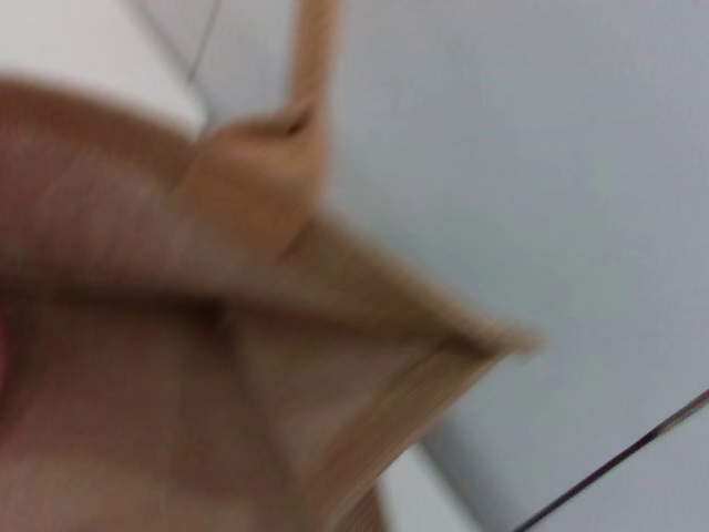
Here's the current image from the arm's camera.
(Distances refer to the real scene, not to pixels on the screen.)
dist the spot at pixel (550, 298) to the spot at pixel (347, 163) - 6.2 inches
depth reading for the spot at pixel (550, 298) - 13.6 inches
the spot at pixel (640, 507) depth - 13.1 inches
